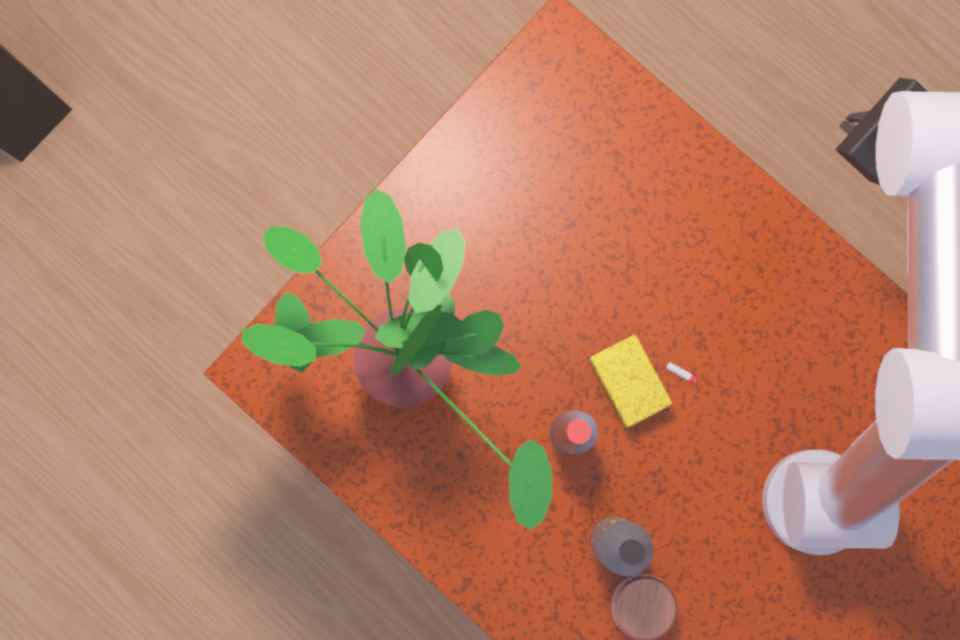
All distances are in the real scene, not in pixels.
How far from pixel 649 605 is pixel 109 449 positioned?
3.752 feet

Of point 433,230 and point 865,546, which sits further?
point 433,230

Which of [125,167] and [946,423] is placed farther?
[125,167]

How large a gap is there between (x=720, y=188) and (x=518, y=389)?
401 mm

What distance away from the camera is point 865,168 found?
4.332 feet

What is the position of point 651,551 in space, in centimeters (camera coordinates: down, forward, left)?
(28.7, 145.3, -21.3)

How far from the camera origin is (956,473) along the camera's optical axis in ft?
5.251

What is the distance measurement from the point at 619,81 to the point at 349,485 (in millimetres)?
680

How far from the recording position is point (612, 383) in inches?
61.98

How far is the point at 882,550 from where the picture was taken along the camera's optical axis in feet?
5.211

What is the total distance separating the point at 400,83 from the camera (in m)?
2.290

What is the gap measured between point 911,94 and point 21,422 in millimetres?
1717

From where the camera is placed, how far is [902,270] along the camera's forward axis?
7.396ft

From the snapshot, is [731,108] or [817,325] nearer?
[817,325]

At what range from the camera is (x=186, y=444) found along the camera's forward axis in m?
2.209

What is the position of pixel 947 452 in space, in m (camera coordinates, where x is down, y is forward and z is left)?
(0.125, 1.101, -0.440)

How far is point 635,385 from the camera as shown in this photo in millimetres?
1574

